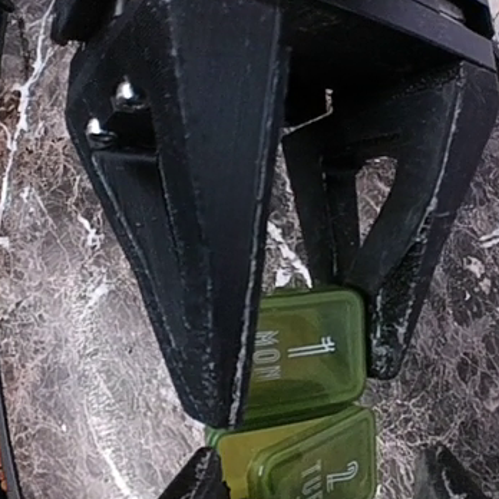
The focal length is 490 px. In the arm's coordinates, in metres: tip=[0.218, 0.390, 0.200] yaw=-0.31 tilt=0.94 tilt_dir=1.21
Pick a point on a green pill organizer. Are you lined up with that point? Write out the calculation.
Green pill organizer: at (310, 344)
Where the gripper would land if it went straight down: (321, 469)
Offset right in the picture ≈ -0.003 m
Offset up in the picture ≈ 0.028 m
Picture right, in the arm's axes = (cos(yaw), sin(yaw)) = (cos(-0.31), sin(-0.31)) = (0.952, -0.305)
Picture up, in the arm's axes = (-sin(yaw), cos(yaw)) = (0.305, 0.952)
Move = offset right × picture right + offset up × picture up = -0.003 × (0.952, -0.305) + 0.028 × (0.305, 0.952) = (0.006, 0.028) m
Target = tip + move = (0.218, 0.390) + (0.006, 0.028) = (0.224, 0.418) m
Length of the move = √(0.006² + 0.028²) = 0.029 m
Lined up (within 0.02 m)? 0.029 ≥ 0.02, so no
